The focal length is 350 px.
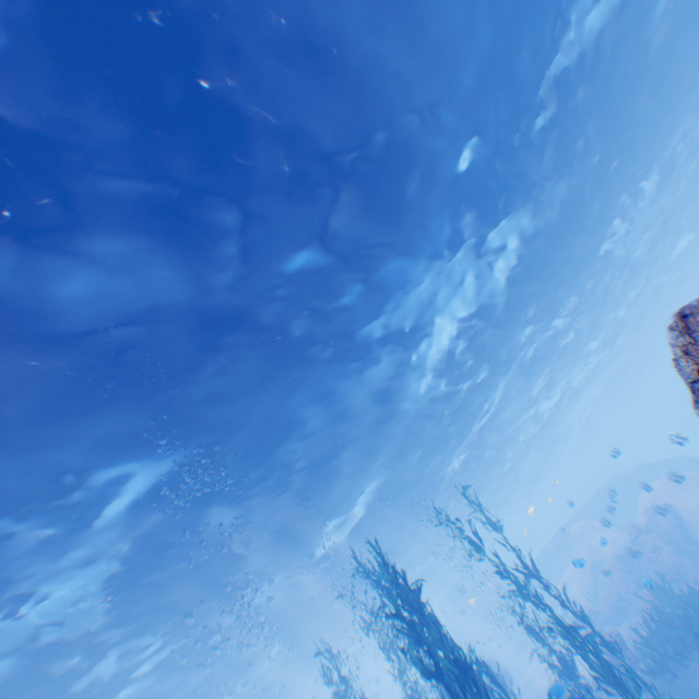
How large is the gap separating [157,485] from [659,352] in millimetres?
67662

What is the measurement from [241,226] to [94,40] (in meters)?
3.72

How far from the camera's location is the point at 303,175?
8.55 metres

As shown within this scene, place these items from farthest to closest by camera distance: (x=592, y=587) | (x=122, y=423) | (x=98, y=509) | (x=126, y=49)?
(x=592, y=587) → (x=98, y=509) → (x=122, y=423) → (x=126, y=49)

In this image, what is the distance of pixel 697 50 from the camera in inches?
625

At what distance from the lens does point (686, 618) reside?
11.5 m

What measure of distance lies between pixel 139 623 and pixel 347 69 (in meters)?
20.0

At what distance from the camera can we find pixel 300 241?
9.43 m

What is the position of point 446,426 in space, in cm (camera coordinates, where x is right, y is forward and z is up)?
(590, 2133, -470)

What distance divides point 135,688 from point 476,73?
27950mm

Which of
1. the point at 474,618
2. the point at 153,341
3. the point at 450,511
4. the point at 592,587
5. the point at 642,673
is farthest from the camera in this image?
the point at 474,618

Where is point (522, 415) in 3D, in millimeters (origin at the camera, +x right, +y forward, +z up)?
(14503, 29281, -5536)

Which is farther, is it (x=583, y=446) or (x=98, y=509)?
(x=583, y=446)

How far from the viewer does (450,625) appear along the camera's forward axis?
41156 mm

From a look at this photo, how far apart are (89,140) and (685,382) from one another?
8.77 meters

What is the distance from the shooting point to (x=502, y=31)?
9664mm

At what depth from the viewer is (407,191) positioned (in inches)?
418

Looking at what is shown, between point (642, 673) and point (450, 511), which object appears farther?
point (450, 511)

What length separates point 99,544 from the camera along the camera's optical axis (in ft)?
35.3

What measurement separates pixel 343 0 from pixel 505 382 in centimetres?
2132

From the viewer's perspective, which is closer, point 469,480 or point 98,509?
point 98,509

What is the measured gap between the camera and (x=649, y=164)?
18.9 m

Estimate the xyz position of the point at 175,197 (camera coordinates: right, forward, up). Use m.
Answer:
(-3.62, 7.26, 3.17)
